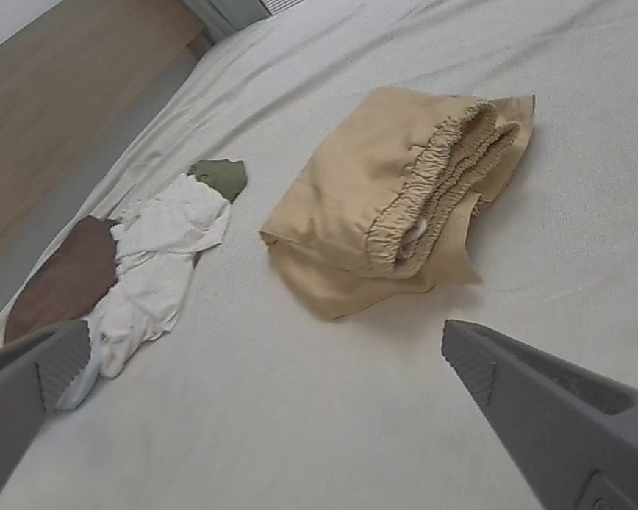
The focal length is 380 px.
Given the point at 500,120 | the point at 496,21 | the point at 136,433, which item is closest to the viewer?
the point at 500,120

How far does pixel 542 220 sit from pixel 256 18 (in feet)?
4.134

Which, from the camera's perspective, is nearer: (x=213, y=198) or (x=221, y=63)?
(x=213, y=198)

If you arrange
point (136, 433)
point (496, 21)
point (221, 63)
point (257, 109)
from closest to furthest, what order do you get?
point (136, 433), point (496, 21), point (257, 109), point (221, 63)

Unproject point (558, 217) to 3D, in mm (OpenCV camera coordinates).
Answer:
(183, -18, 274)

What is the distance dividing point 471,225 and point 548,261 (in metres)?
0.072

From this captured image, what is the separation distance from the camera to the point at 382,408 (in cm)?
28.0

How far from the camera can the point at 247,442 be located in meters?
0.316

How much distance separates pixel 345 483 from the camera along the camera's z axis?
0.856ft

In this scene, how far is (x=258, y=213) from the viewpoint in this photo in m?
0.491

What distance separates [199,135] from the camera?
2.476 feet

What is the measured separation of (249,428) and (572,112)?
394 mm

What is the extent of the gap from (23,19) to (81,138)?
1.420 ft

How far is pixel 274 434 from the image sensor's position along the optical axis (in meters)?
0.310

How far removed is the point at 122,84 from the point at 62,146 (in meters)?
0.289

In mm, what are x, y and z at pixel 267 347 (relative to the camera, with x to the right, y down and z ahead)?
(-47, 87, 365)

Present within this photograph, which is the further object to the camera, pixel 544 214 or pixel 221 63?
pixel 221 63

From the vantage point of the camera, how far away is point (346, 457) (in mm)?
272

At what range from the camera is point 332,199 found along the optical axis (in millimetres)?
325

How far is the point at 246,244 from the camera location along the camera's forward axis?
1.541 ft

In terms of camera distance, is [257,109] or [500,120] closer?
[500,120]

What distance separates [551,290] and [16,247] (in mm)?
1082

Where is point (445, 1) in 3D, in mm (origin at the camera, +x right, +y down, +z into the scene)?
(229, -403, 536)
